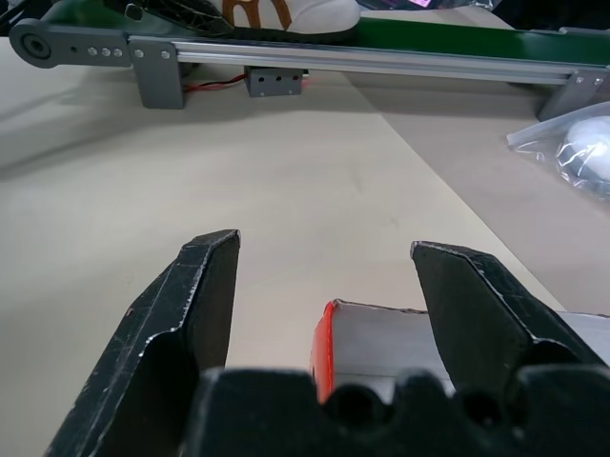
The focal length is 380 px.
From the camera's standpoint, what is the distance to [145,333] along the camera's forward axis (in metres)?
0.060

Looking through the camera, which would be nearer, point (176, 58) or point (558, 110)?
point (176, 58)

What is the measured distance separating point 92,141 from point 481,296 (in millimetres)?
349

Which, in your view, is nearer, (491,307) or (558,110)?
(491,307)

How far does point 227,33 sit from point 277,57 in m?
0.049

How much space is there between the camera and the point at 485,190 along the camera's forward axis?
0.349 m

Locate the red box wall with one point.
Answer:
(329, 347)

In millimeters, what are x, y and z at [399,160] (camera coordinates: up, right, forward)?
(62, 95, 362)

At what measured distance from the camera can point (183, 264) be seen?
2.90 inches

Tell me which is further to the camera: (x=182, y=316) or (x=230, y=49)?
(x=230, y=49)

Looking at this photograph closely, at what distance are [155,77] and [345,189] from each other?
0.195 meters

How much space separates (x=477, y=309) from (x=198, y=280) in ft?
0.177

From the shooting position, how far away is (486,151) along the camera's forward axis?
392 mm

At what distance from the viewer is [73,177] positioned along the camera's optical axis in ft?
0.980

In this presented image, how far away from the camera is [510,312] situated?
6.5 cm

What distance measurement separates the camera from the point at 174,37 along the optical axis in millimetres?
323

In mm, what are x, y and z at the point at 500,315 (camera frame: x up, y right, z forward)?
(-16, 36, 67)

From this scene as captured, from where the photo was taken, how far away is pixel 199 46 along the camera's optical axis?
32.5 cm
